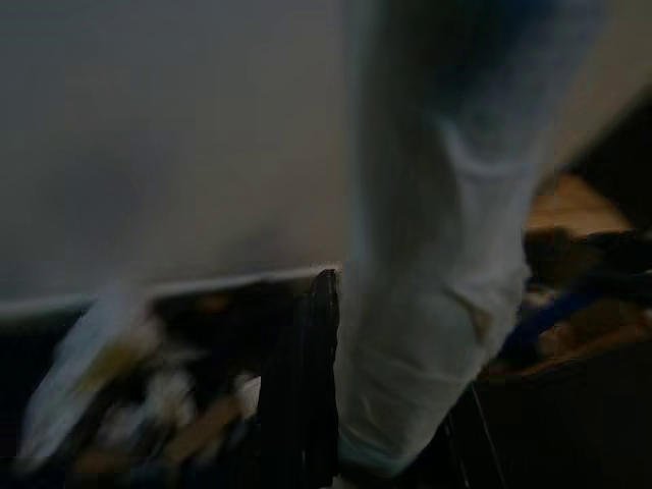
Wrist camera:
Operator: Tell me how far into the scene the blurred handle at (428,307) sits, measured from the camera. No need to be exact.
Robot: ~5 centimetres
Operator: How far does the camera sit from point (158,414)? No need to be exact.
Robot: ~64 centimetres
Operator: what depth is point (454,75) at
No need to be exact.
Robot: ~4 centimetres
Operator: Depth reading at point (21,421)? No need to be exact.
Robot: ~63 centimetres
Operator: Quick one: depth of point (220,441)? No need to be exact.
Robot: ~68 centimetres
Operator: What's the camera depth reading for point (342,409)? No need to be exact.
Robot: ~6 centimetres
Operator: Depth to point (338,349), please. No need to be exact.
Robot: ~6 centimetres
